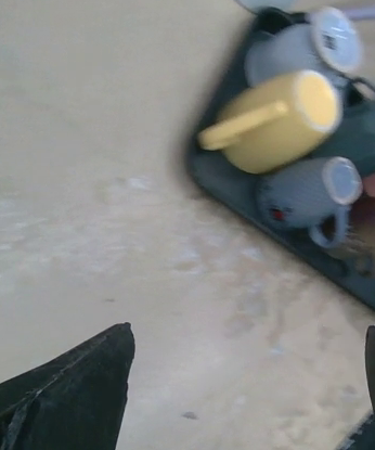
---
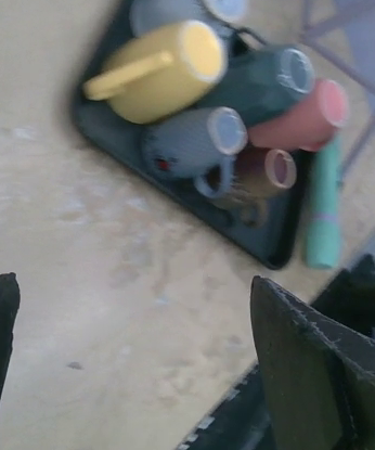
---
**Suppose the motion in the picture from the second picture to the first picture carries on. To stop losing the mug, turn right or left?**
right

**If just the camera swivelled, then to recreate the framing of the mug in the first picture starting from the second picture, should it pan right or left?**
left

